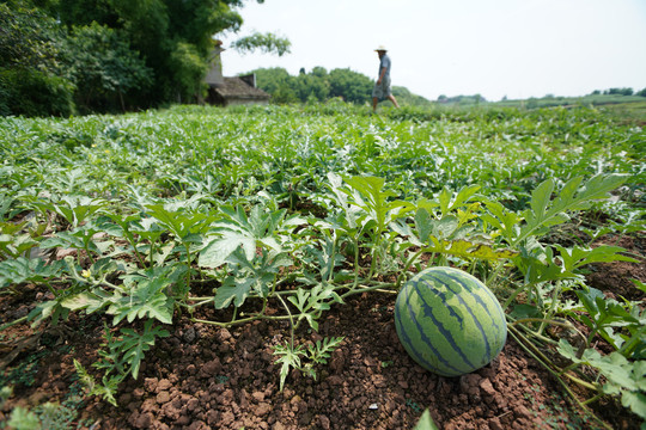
the watermelon at 449,321 depth value = 63.3 centimeters.
camera range to the green leaf at 564,202 = 66.8 centimeters.
depth of the point at 377,344 = 68.3 centimeters.
the point at 249,360 camera distance = 66.6 centimeters.
